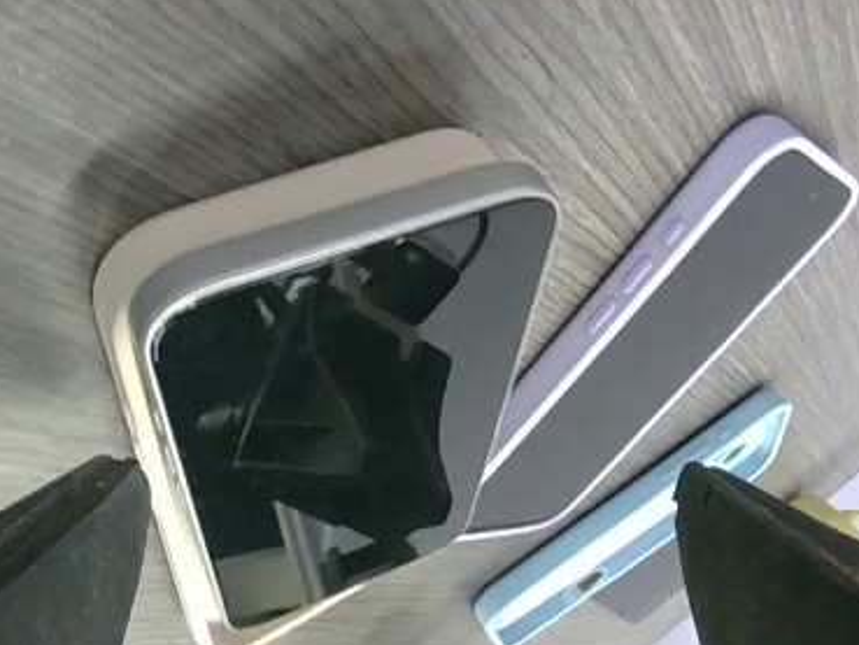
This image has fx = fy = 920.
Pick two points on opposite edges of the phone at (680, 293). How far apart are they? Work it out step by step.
Real size ~ 14.5 cm
Edge pixels: (470, 527), (814, 145)
Size in the image = sqrt((814 - 470)**2 + (527 - 145)**2) = 514 px
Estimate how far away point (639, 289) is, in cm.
23.0
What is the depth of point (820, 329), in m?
0.391
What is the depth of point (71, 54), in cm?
11.2
